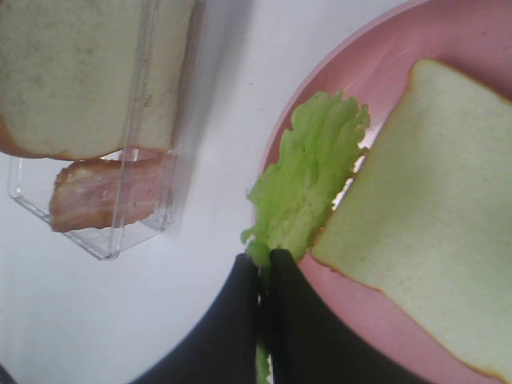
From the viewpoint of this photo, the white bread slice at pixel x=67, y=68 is 19 centimetres away.
